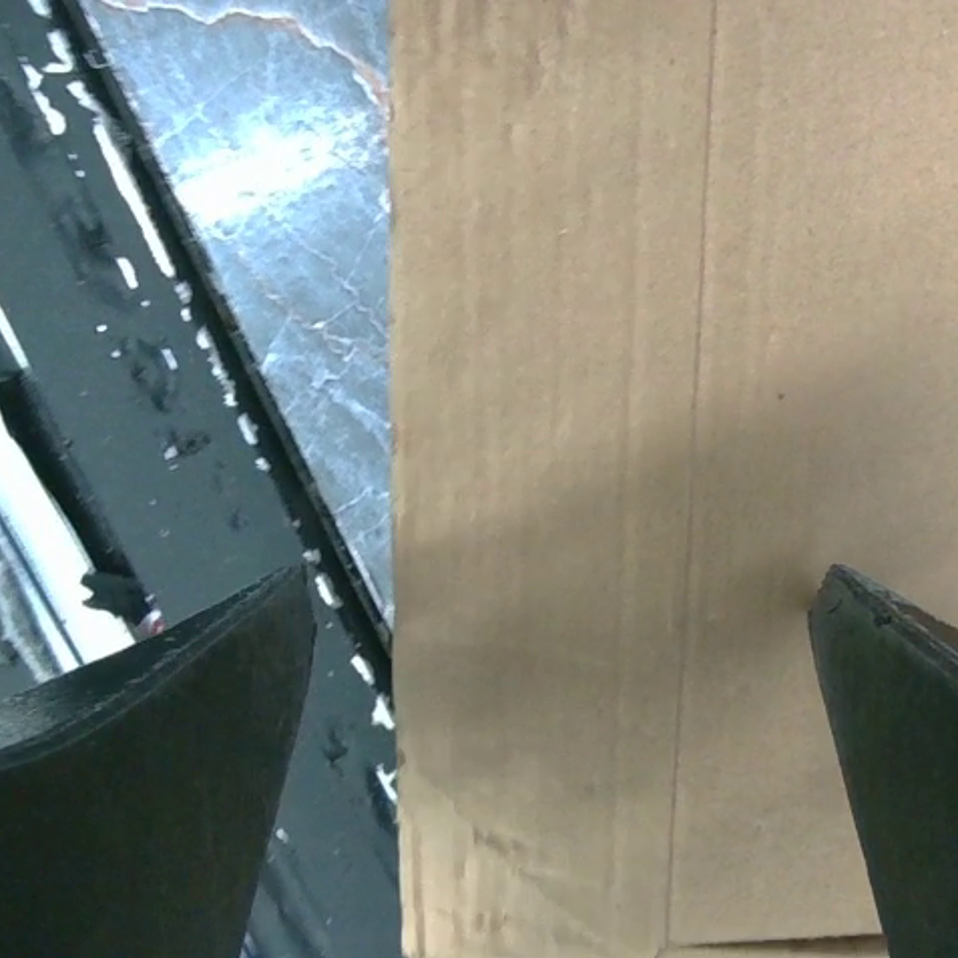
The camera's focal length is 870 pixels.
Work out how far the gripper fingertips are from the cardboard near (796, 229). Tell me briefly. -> About 7 centimetres straight-line.
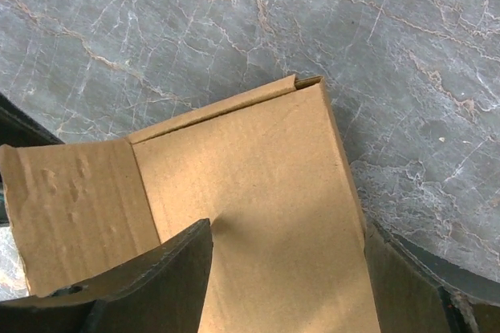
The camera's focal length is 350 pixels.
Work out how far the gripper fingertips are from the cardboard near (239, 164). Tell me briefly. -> About 3 centimetres straight-line.
